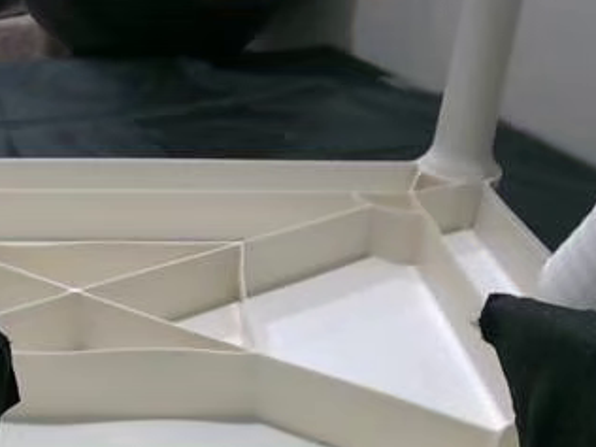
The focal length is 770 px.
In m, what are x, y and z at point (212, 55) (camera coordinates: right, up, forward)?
(-0.094, 0.180, 0.831)

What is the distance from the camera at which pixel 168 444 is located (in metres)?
0.249

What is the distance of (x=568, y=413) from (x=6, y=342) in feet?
0.226

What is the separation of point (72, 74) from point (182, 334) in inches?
23.24

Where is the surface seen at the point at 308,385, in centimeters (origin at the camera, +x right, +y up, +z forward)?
(0.3, -5.4, 25.4)

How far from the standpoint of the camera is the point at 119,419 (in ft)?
0.850

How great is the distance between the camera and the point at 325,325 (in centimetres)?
33.2

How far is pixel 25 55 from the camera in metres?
1.010

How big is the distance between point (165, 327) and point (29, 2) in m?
0.682

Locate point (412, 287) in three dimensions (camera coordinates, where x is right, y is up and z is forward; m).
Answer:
(0.053, -0.031, 0.374)

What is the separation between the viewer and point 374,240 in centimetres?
40.3

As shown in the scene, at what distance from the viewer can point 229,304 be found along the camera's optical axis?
0.332m

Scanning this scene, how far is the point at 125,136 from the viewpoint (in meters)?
0.646

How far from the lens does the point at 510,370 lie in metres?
0.104

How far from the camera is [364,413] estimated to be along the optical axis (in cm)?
24.5
